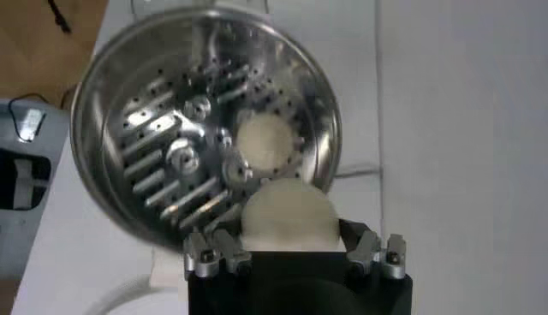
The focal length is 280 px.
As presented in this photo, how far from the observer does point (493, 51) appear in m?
0.580

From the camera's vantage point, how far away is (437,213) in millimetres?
495

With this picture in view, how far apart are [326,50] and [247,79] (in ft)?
1.032

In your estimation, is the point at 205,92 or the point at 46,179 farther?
the point at 46,179

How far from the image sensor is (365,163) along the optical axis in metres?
0.596

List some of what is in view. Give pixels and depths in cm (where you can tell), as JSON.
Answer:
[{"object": "held baozi", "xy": [287, 216]}, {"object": "pot", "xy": [128, 154], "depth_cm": 35.1}]

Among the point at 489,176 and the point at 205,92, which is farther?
the point at 489,176

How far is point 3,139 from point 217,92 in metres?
0.943

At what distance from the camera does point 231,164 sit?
0.378 meters

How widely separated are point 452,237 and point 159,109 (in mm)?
508

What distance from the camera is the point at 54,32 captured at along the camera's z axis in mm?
1272

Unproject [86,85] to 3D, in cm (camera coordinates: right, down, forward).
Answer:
(-20.3, -7.8, 29.5)

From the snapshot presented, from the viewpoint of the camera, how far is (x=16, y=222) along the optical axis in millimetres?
833

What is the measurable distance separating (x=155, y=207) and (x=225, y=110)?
0.518 ft

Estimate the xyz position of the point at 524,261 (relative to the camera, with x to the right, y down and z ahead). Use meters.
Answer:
(0.410, 0.171, 0.462)

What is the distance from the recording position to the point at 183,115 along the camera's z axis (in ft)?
1.249

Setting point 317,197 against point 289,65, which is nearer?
point 317,197

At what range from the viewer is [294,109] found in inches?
16.24
